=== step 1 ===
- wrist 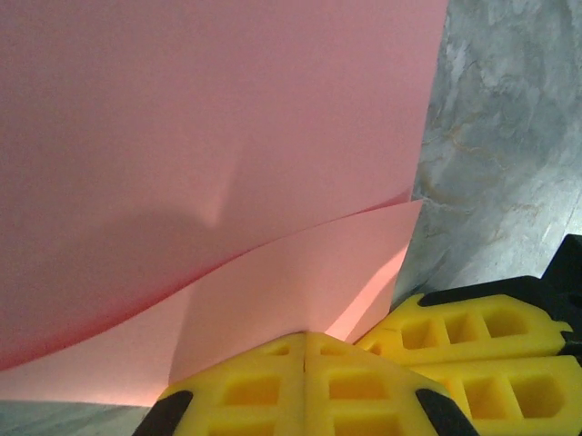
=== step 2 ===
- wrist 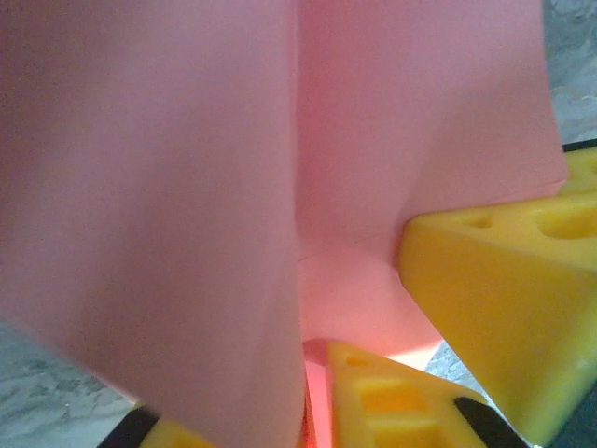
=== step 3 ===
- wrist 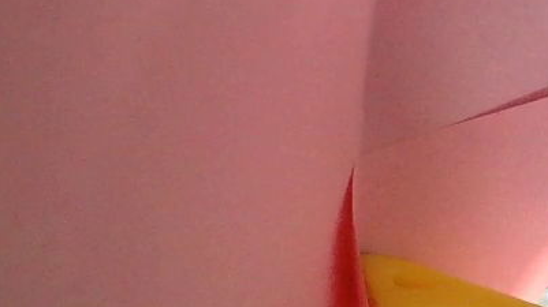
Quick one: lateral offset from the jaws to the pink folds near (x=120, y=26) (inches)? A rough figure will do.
1 inch to the left.
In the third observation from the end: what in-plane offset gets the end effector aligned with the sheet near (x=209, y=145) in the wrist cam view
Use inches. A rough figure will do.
1 inch to the left, 2 inches up.
